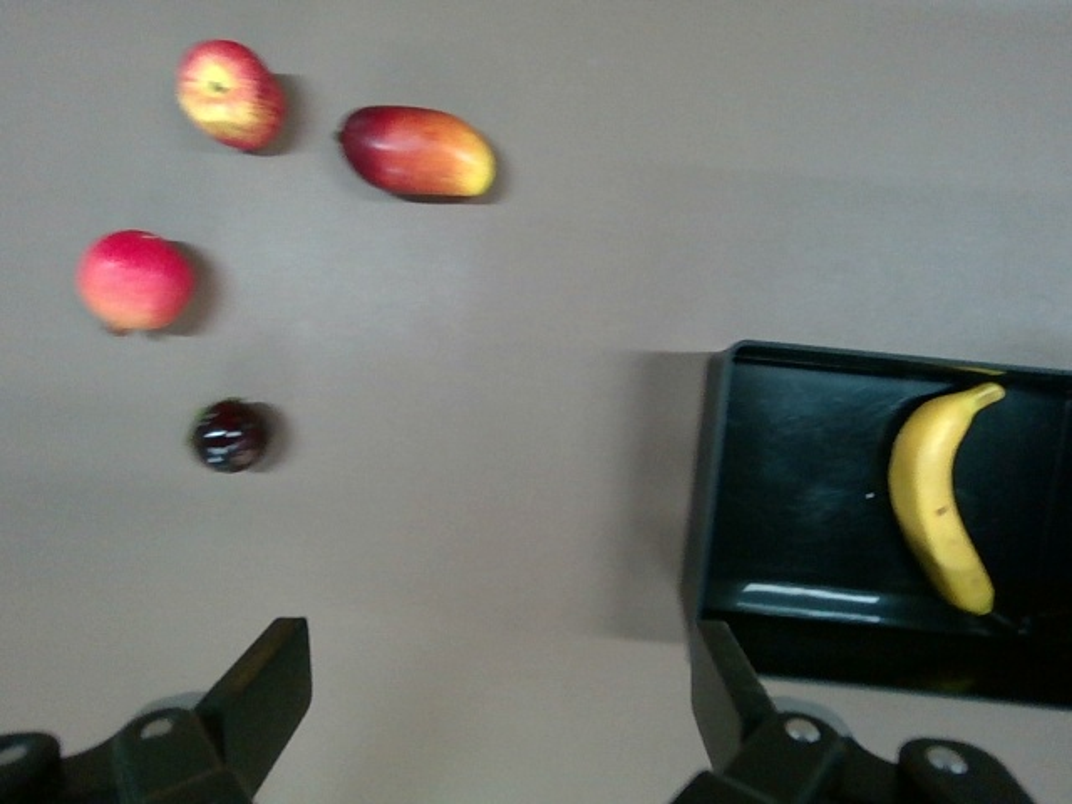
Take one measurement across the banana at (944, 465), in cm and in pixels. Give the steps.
Actual size ~ 16.4 cm
Opposite edges: (938, 590), (948, 394)
Apparent size = sqrt((948 - 938)**2 + (590 - 394)**2) = 196 px
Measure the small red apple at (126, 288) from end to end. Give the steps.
Actual size ~ 7.7 cm
Opposite edges: (99, 316), (170, 245)
Apparent size = sqrt((170 - 99)**2 + (316 - 245)**2) = 100 px
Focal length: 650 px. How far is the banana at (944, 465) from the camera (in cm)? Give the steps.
Depth = focal length * actual size / apparent size = 650 * 16.4 / 196 = 54.4 cm
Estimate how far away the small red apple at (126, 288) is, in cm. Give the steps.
Depth = focal length * actual size / apparent size = 650 * 7.7 / 100 = 50.0 cm
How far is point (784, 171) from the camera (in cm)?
52.6
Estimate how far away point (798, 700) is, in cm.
57.4
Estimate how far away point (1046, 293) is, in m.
0.529
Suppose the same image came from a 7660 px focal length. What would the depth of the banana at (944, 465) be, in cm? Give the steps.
Depth = focal length * actual size / apparent size = 7660 * 16.4 / 196 = 640.9 cm
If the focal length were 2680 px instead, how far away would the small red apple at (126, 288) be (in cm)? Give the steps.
Depth = focal length * actual size / apparent size = 2680 * 7.7 / 100 = 206.4 cm
